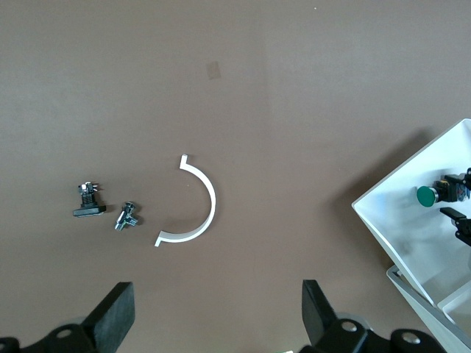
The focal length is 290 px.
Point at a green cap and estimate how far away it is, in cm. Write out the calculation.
Location: (427, 196)
Edge pixels: (419, 202), (434, 189)
Span in the image = √((434 - 419)² + (202 - 189)²) = 20 px
Actual span ≈ 3.8 cm
Distance from the camera = focal length · actual span / span in the image = 290 · 3.8 / 20 = 55.1 cm
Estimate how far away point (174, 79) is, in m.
0.530
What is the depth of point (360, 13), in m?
0.521
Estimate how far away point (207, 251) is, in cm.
60.8
